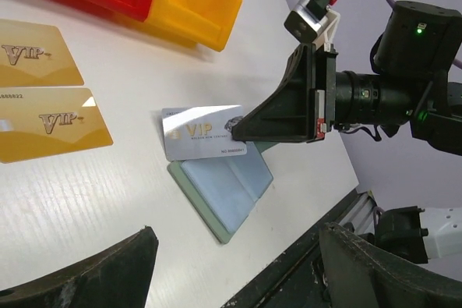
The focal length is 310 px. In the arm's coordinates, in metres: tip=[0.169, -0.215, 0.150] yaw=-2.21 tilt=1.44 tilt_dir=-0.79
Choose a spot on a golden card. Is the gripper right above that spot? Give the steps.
Golden card: pixel (44, 121)
Where the gripper would land: (103, 272)
Offset right in the image: about -0.071 m
Offset up in the image: about 0.099 m
Image right, in the arm's axes = (cos(yaw), sin(yaw)) = (cos(-2.21), sin(-2.21)) = (-0.597, -0.803)
Image up, in the arm's axes = (-sin(yaw), cos(yaw)) = (0.803, -0.597)
Move = offset right * image right + offset up * image up = -0.071 * (-0.597, -0.803) + 0.099 * (0.803, -0.597) = (0.122, -0.002) m
New position = tip + move = (0.169, -0.215) + (0.122, -0.002) = (0.291, -0.217) m
Distance to move = sqrt(0.122^2 + (-0.002)^2) = 0.122 m
Lined up (within 0.02 m)? 0.122 >= 0.02, so no
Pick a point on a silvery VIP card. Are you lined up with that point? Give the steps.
Silvery VIP card: pixel (198, 132)
Where the gripper would land: (103, 272)
Offset right in the image: about 0.055 m
Offset up in the image: about 0.154 m
Image right, in the arm's axes = (cos(yaw), sin(yaw)) = (cos(-2.21), sin(-2.21)) = (-0.597, -0.803)
Image up, in the arm's axes = (-sin(yaw), cos(yaw)) = (0.803, -0.597)
Move = offset right * image right + offset up * image up = 0.055 * (-0.597, -0.803) + 0.154 * (0.803, -0.597) = (0.091, -0.136) m
New position = tip + move = (0.169, -0.215) + (0.091, -0.136) = (0.260, -0.351) m
Distance to move = sqrt(0.091^2 + (-0.136)^2) = 0.164 m
Lined up (within 0.02 m)? 0.164 >= 0.02, so no
